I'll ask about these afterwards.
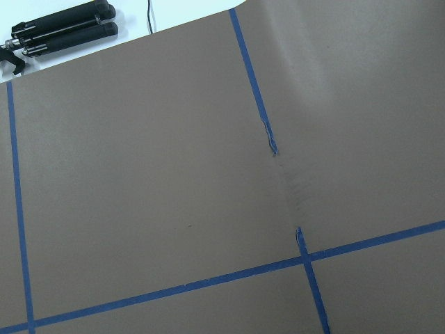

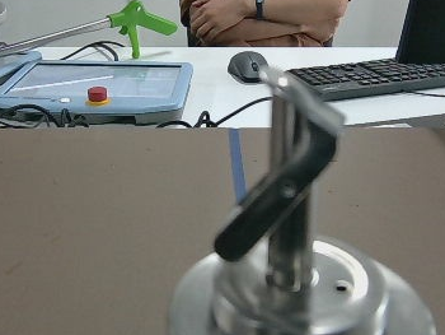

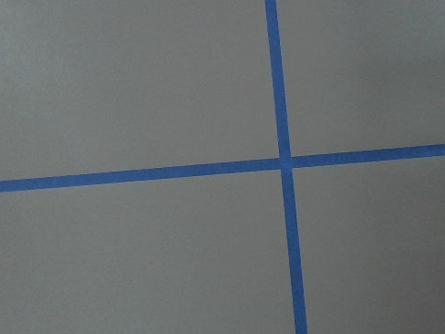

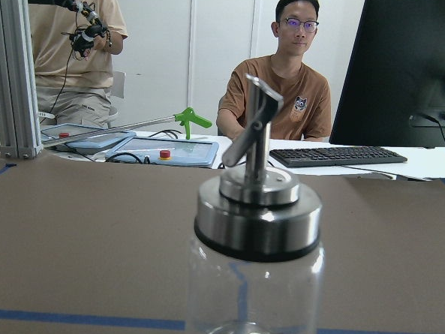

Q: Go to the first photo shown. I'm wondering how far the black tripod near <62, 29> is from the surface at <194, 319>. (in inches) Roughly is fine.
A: approx. 24 inches
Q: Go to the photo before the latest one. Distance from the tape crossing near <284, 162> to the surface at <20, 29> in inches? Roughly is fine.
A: approx. 11 inches
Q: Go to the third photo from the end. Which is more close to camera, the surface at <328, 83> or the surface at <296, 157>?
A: the surface at <296, 157>
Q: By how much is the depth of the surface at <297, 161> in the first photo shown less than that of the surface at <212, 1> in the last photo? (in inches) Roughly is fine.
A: 74 inches
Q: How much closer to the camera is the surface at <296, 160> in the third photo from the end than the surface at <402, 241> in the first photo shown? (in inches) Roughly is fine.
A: 12 inches
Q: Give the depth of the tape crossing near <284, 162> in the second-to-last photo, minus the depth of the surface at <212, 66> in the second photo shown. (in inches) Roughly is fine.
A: -31 inches
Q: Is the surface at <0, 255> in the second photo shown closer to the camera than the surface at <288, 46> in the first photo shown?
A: yes
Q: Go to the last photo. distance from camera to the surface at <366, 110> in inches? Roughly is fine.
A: approx. 29 inches
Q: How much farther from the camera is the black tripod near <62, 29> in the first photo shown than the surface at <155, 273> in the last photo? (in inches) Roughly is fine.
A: 12 inches
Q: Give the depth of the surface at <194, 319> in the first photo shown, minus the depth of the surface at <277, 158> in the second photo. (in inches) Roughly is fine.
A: 13 inches
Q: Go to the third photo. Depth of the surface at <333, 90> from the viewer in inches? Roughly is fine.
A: approx. 15 inches
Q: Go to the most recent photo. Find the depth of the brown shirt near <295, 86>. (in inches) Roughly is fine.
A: approx. 62 inches
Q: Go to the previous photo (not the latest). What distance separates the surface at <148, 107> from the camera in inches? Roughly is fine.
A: approx. 15 inches
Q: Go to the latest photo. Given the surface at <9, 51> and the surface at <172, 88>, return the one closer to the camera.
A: the surface at <9, 51>
